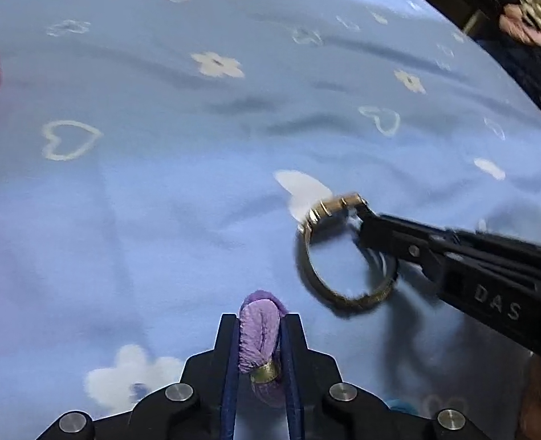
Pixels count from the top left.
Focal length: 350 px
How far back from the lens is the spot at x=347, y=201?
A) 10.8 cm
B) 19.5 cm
B

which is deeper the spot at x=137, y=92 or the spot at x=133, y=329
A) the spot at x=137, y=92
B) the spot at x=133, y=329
A

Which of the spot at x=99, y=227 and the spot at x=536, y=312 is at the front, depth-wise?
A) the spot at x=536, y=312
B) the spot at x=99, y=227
A

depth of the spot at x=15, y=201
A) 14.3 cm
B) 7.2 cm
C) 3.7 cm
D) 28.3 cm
A

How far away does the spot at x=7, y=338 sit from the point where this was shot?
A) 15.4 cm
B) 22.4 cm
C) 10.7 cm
C

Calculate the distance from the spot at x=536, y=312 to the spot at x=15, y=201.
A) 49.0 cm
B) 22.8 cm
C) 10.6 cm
B

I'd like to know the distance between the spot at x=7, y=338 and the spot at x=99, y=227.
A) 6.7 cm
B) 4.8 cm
A

